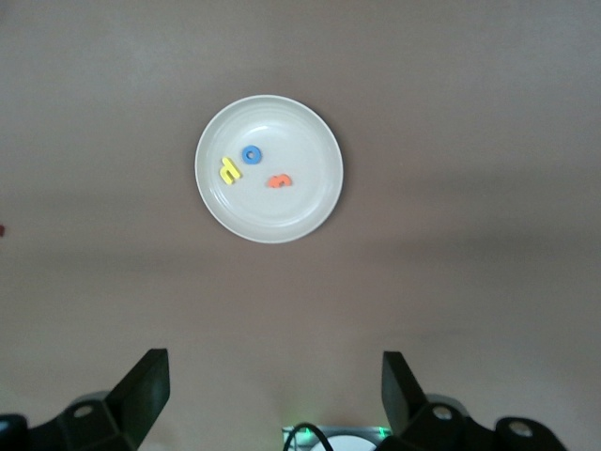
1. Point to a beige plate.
[283, 225]
